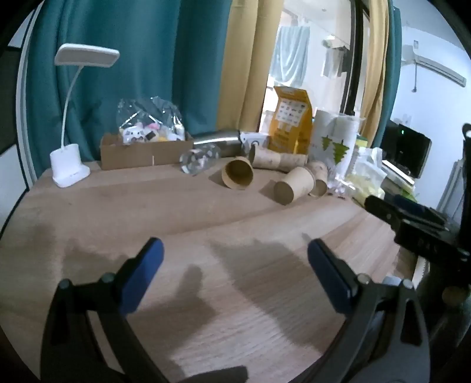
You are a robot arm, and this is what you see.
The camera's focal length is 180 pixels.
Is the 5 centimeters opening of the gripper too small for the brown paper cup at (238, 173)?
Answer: yes
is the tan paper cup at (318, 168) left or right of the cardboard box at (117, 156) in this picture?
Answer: right
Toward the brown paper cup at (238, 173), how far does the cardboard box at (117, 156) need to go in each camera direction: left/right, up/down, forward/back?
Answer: right 30.6 centimeters, down 4.7 centimeters, forward 4.4 centimeters
